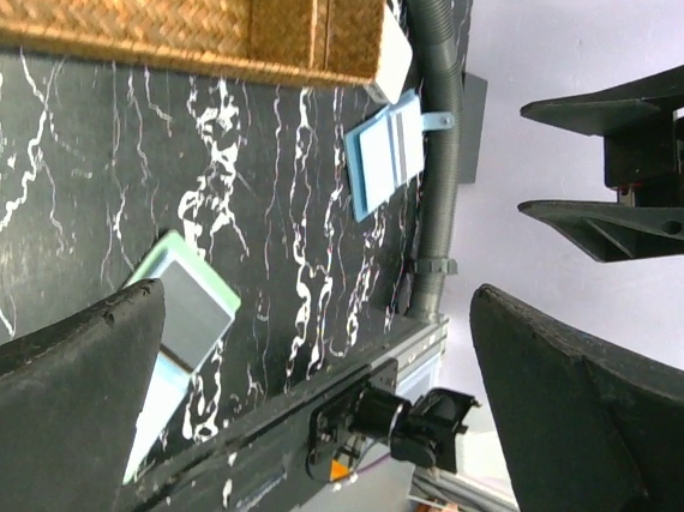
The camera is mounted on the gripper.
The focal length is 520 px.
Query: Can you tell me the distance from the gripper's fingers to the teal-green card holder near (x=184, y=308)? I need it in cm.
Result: 25.2 centimetres
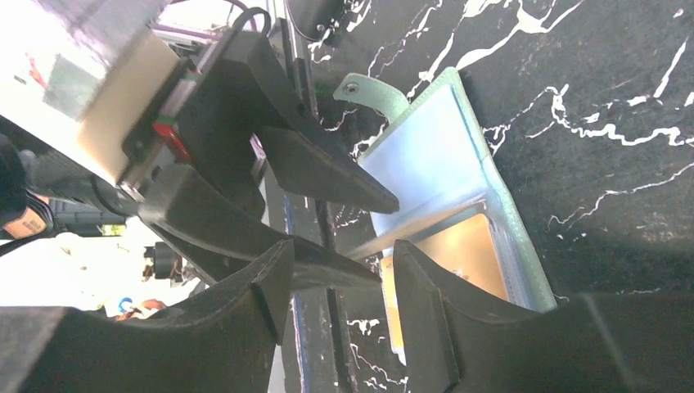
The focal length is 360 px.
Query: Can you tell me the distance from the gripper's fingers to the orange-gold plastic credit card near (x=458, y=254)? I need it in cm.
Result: 6.8 centimetres
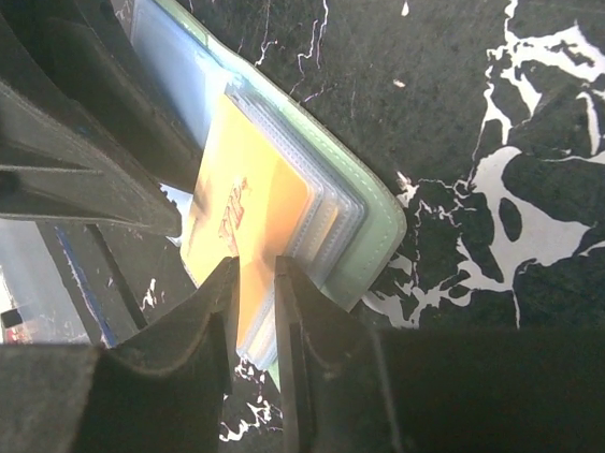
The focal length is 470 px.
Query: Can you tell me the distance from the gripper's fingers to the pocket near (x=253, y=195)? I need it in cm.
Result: 2.4 centimetres
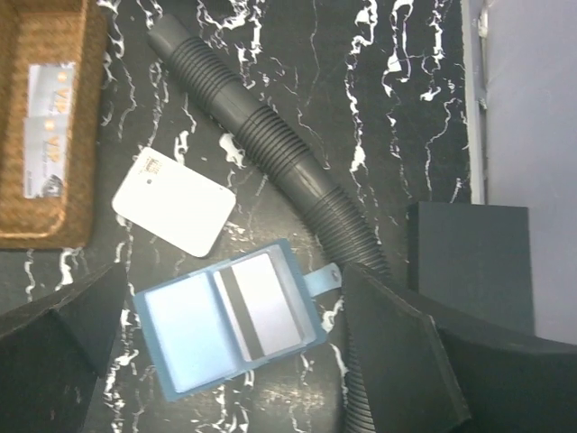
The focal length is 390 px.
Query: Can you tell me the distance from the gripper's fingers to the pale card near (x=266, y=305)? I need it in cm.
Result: 21.5 centimetres
